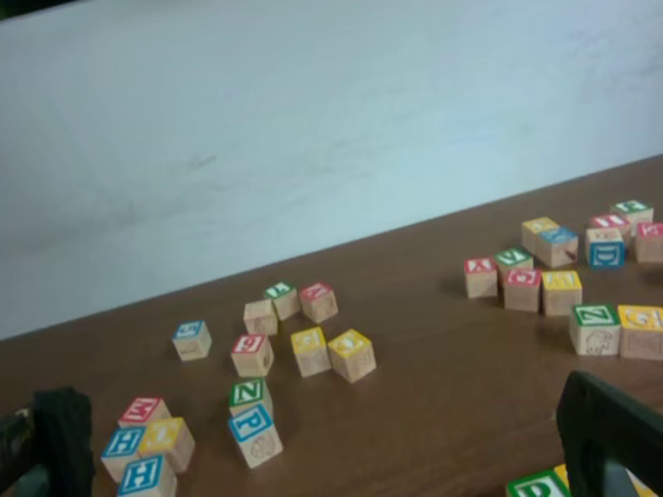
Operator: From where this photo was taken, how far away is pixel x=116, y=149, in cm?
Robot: Approx. 55.5 cm
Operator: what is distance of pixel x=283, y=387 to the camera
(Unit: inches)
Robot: Approx. 16.6 in
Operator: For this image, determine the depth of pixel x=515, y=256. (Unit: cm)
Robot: Approx. 48.6 cm
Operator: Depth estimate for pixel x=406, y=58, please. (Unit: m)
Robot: Approx. 0.582 m
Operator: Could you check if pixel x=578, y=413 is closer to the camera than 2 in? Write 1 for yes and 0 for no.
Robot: 0
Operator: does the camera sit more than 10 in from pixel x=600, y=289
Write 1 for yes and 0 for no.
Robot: 1
